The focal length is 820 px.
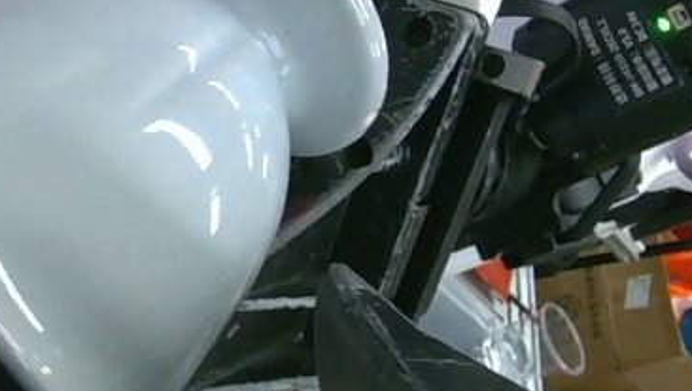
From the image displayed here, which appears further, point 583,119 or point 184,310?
point 583,119

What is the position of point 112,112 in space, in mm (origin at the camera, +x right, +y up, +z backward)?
(-35, 13, -119)

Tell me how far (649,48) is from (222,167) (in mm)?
180

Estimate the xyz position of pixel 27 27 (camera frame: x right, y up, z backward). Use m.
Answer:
(-0.050, 0.026, -0.120)

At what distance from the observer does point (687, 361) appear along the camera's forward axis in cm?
243.9

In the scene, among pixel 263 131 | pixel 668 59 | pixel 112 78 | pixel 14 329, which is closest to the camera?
pixel 14 329

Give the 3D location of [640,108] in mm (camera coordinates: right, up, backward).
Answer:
(88, 27, -273)

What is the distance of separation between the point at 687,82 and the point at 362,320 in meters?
0.191

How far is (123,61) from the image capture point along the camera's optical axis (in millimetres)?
125

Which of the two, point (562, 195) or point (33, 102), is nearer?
point (33, 102)

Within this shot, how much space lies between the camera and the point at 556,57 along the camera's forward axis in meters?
0.281

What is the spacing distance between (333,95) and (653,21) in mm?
145

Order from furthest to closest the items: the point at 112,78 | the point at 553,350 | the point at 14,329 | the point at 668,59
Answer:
the point at 553,350
the point at 668,59
the point at 112,78
the point at 14,329

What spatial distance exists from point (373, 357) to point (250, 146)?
0.174 feet

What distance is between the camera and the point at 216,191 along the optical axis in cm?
13.1

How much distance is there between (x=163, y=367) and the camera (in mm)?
120

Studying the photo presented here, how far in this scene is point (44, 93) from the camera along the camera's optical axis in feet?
0.371

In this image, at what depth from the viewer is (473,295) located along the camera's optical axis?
1.116m

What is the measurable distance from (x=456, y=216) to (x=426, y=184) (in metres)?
0.014

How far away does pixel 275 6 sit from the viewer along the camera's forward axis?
0.507 ft

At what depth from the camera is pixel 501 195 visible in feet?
1.007

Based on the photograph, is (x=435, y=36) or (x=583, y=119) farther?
(x=583, y=119)
